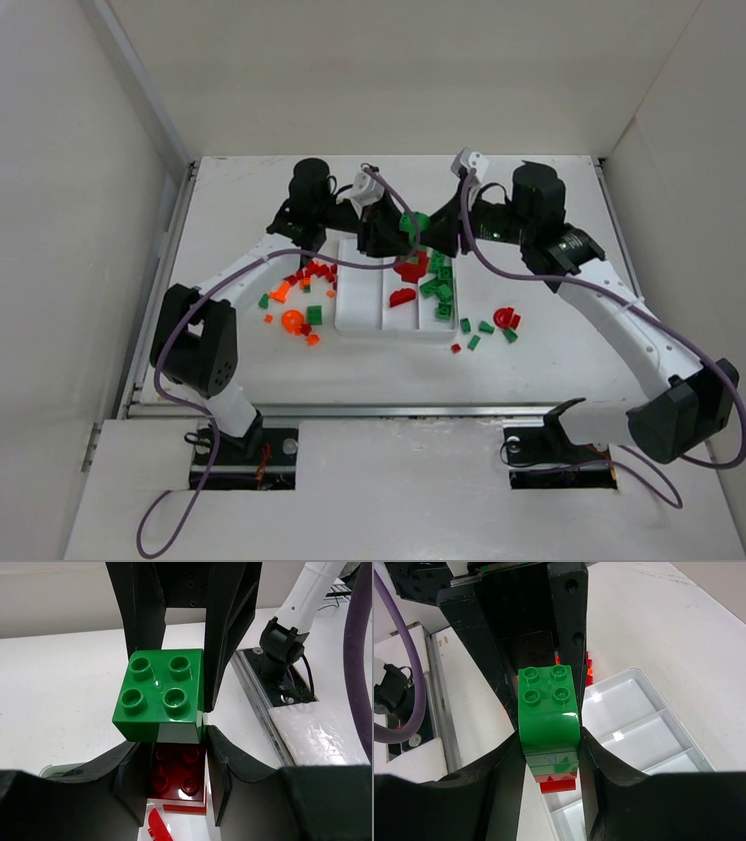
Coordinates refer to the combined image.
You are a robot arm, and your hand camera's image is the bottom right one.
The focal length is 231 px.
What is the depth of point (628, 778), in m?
0.069
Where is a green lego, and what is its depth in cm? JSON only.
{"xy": [548, 710], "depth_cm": 12.3}
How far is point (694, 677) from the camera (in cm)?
47.4
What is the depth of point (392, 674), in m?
0.446
